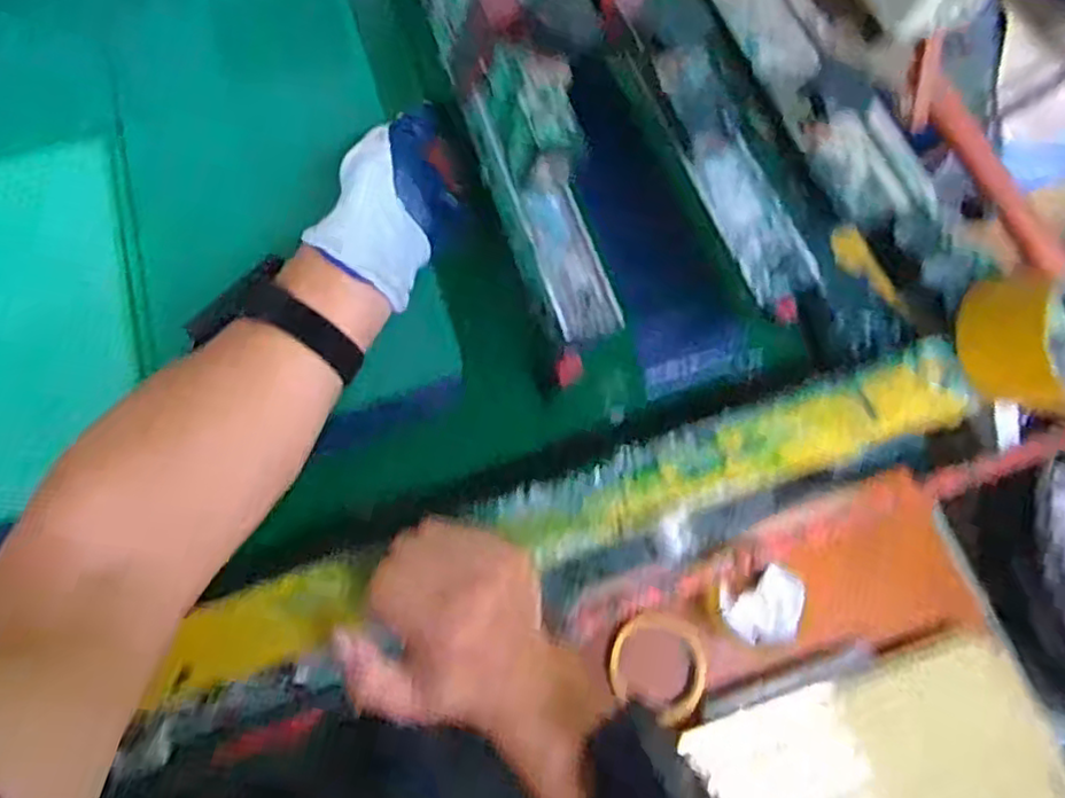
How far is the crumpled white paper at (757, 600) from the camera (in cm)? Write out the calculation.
Opposite edges: (717, 603), (806, 603)
Real size ≈ 8.7 cm
Size in pixels = 806 − 717 = 89 px
Focal length ≈ 740 px
Distance = focal length × real size / size in pixels = 740 × 8.7 / 89 = 72.3 cm
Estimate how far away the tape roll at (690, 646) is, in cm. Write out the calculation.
Opposite edges: (664, 612), (664, 725)
Real size ≈ 11.4 cm
Size in pixels = 725 − 612 = 113 px
Distance = focal length × real size / size in pixels = 740 × 11.4 / 113 = 74.7 cm
